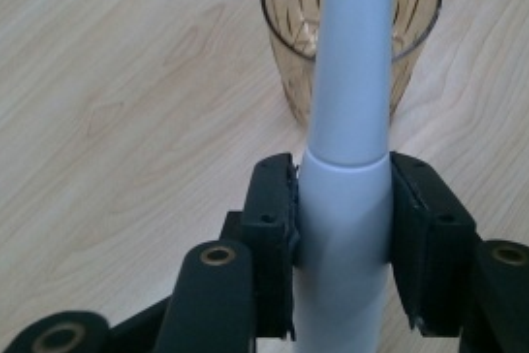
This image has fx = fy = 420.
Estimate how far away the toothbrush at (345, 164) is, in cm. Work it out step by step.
Actual span ≈ 1.9 cm
Endpoints: (303, 163), (390, 166)
Apparent span = √((390 - 303)² + (166 - 163)²) = 87 px
Distance from the camera = focal length × actual span / apparent span = 420 × 1.9 / 87 = 9.2 cm
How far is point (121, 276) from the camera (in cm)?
25.0
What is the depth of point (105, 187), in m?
0.27
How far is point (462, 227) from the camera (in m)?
0.07
